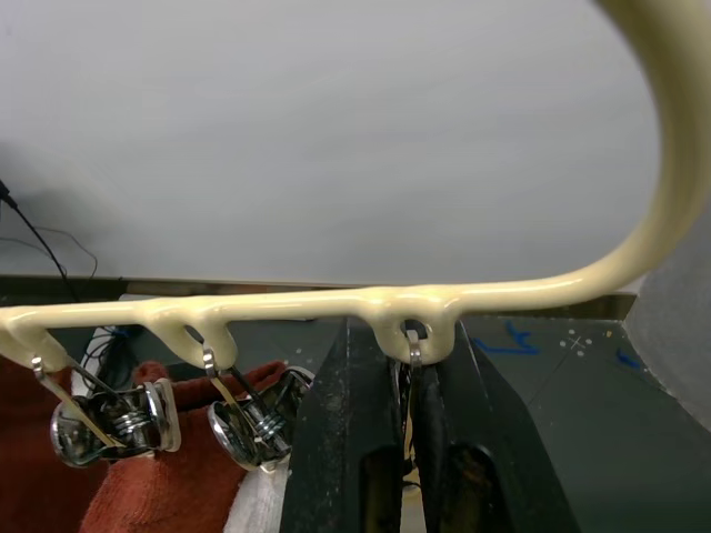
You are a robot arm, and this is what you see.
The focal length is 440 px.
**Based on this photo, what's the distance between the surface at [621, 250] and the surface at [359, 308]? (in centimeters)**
4.3 centimeters

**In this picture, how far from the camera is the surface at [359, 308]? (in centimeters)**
7.3 centimeters

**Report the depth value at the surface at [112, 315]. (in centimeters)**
8.2 centimeters

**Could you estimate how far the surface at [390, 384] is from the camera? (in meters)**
0.070 meters

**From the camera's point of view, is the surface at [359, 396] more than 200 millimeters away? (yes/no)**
no

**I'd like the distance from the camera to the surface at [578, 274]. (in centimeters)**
6.9 centimeters

